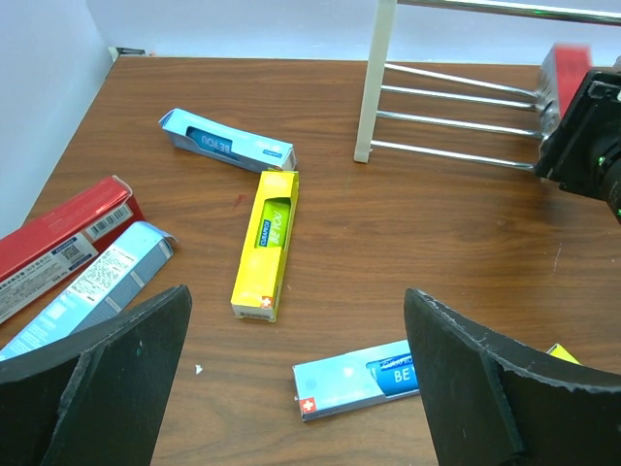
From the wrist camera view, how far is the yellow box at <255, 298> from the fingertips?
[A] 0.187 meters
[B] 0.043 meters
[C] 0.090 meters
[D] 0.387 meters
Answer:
A
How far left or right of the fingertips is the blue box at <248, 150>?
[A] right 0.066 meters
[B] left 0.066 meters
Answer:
B
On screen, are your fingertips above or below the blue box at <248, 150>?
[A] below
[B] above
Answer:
A
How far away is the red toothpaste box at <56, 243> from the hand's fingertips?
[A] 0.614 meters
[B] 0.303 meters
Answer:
B
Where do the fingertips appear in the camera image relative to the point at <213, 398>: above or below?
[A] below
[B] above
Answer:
B
